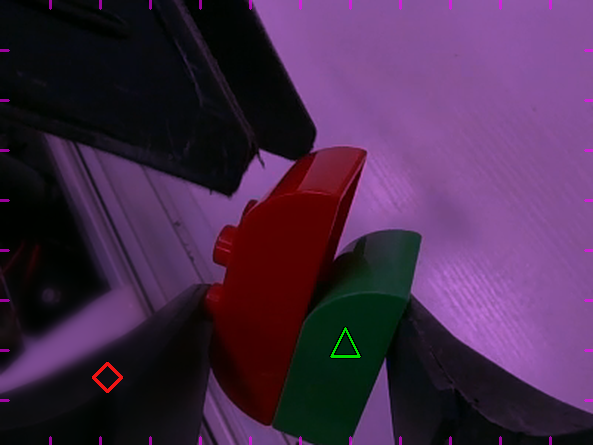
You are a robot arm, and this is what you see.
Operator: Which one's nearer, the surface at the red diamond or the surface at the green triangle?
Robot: surface at the red diamond
